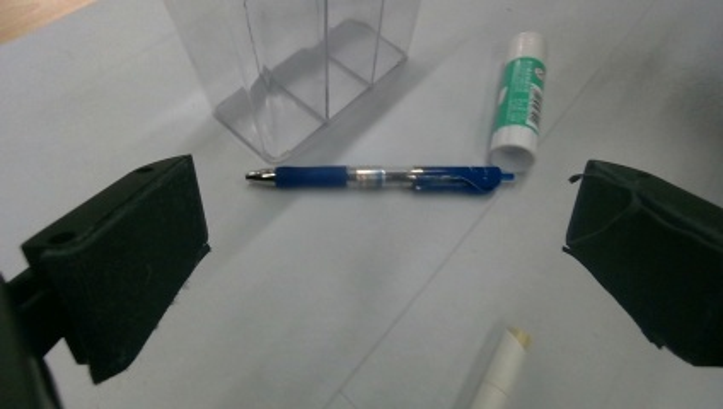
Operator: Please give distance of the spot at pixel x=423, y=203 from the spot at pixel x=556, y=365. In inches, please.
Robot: 3.9
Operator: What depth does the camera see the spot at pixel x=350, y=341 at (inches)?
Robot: 6.6
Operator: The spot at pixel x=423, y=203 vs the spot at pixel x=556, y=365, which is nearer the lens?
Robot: spot at pixel x=556, y=365
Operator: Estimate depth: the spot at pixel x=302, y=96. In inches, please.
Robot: 7.5
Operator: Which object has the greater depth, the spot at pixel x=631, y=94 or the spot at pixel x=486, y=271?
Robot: spot at pixel x=631, y=94
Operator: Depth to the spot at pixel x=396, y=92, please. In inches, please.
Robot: 9.5
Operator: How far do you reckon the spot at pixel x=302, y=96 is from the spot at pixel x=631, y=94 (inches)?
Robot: 9.0
